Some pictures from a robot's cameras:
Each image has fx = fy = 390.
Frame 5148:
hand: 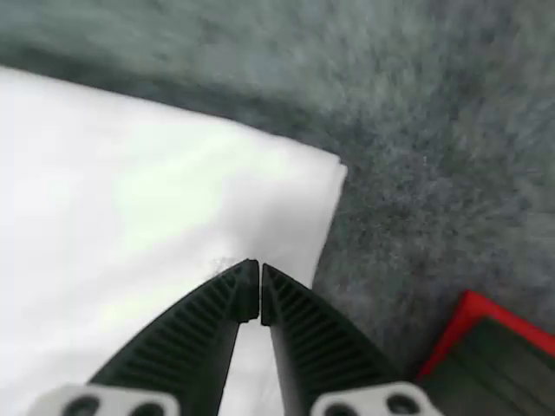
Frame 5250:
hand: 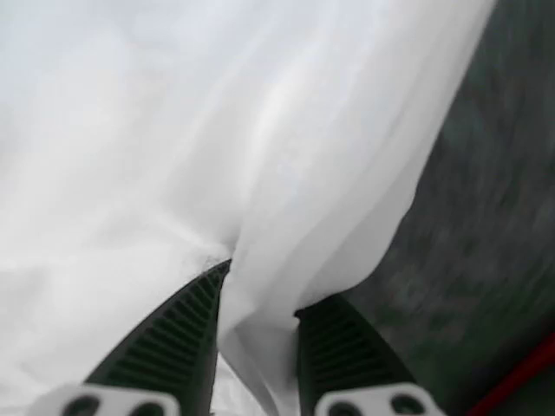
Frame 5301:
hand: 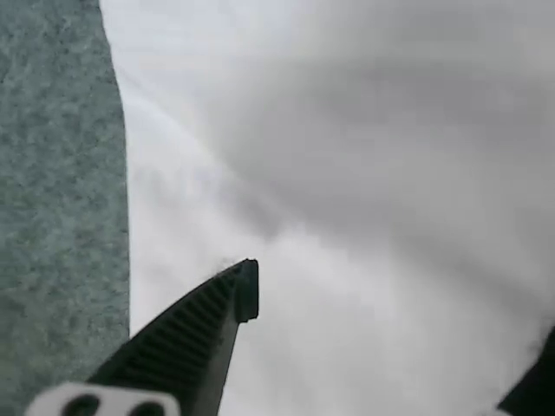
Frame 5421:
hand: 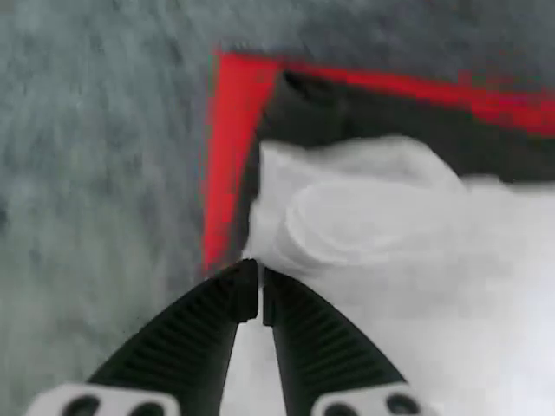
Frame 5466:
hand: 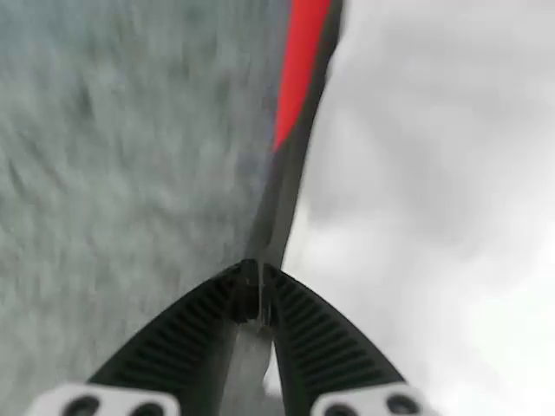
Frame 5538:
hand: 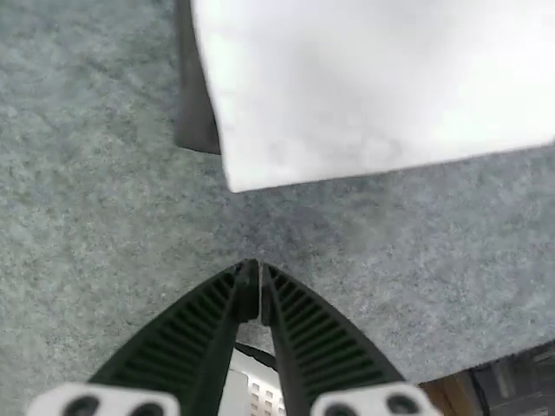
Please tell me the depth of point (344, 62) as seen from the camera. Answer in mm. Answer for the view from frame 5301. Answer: 127 mm.
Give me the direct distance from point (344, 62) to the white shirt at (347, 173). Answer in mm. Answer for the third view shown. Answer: About 36 mm.
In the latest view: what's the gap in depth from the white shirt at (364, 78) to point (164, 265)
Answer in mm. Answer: Point (164, 265) is 93 mm farther back.
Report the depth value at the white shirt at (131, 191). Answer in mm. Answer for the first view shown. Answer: That's 135 mm.
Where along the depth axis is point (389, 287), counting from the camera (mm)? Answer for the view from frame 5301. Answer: It's about 138 mm away.
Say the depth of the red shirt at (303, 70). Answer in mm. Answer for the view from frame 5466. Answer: Looks like 161 mm.
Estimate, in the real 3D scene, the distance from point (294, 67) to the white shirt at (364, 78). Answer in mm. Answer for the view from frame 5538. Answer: It comes to 27 mm.
